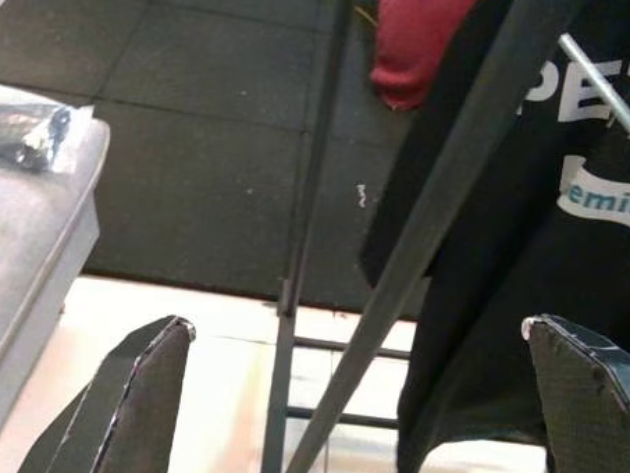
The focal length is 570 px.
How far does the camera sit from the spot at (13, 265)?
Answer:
0.522 metres
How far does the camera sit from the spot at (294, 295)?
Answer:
0.766 metres
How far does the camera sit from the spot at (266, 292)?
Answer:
0.967 metres
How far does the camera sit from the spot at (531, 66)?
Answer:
0.194 metres
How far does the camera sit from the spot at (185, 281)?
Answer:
0.955 metres
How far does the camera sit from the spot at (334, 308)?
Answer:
0.970 metres
